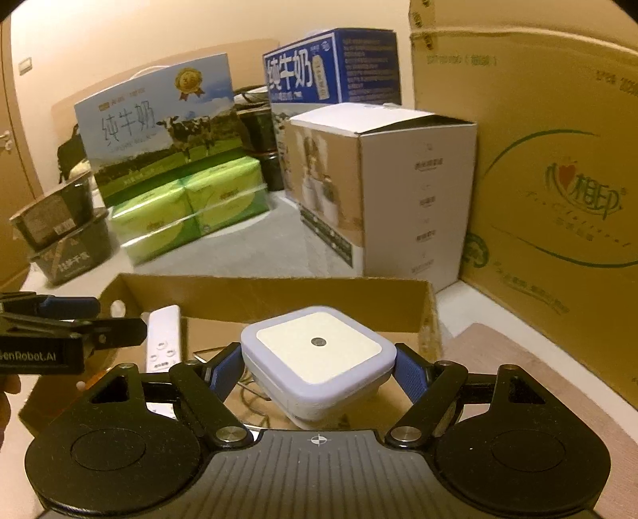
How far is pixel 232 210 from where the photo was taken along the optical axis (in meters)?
0.472

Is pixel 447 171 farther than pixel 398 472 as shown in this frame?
Yes

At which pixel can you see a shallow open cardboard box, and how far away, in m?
(278, 293), 0.264 m

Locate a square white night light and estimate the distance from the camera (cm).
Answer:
[319,351], 12.2 cm

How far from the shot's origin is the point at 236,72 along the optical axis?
132.8cm

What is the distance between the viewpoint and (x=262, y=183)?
0.480m

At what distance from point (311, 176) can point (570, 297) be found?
10.23 inches

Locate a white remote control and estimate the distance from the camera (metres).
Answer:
(163, 339), 0.265 metres

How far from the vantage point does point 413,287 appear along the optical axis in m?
0.232

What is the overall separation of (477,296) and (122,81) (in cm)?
169.2

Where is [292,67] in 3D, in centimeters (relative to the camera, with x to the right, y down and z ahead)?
(-3.6, -28.6, 33.5)

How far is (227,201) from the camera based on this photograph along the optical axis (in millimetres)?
460

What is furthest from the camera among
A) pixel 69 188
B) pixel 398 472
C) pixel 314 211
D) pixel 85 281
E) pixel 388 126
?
pixel 85 281

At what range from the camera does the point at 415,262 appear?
261 mm

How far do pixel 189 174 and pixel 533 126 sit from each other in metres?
0.492

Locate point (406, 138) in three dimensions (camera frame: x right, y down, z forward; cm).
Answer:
(6.3, -9.8, 18.9)

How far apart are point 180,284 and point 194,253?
6.39 inches

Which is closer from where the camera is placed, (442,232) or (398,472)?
(398,472)

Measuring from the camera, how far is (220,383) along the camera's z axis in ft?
0.324

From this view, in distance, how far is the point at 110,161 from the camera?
14.68 inches
